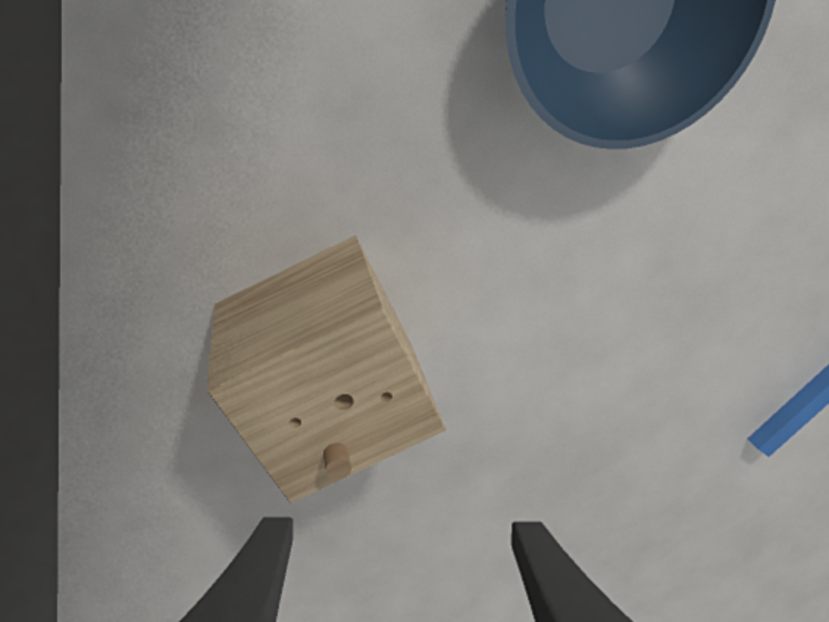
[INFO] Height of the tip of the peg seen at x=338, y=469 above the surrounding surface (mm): 8 mm
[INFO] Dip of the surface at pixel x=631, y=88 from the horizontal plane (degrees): 43°
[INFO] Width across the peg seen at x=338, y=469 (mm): 9 mm
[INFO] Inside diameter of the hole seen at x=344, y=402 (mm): 7 mm
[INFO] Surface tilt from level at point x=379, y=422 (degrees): 0°
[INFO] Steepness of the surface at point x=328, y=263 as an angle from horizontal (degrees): 90°
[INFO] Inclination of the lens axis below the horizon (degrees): 58°
